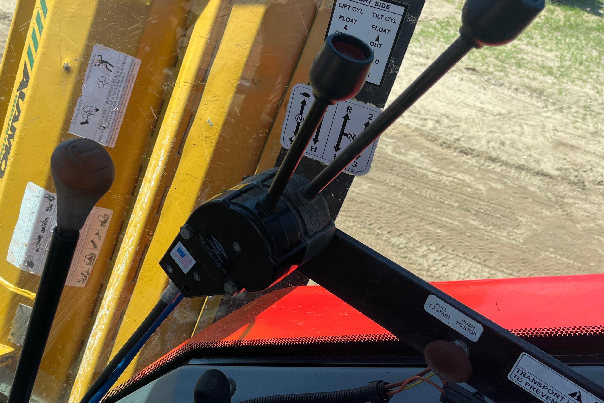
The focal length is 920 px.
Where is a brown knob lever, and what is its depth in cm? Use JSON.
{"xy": [71, 216], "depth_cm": 68.2}
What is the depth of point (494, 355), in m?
0.810
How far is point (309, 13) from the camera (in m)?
1.096
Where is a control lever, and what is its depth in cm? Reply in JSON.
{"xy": [292, 200], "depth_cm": 78.4}
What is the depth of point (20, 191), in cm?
128.5
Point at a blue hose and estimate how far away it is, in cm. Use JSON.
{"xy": [99, 395], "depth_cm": 99.7}
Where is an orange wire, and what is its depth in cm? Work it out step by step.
Position in the image: (415, 381)
Edges: (389, 392), (440, 387)
Size in the image = √((440 − 389)² + (392 − 387)²) = 51 px
Physical size ≈ 4.8 cm
Depth = focal length × physical size / size in the image = 920 × 4.8 / 51 = 86.6 cm
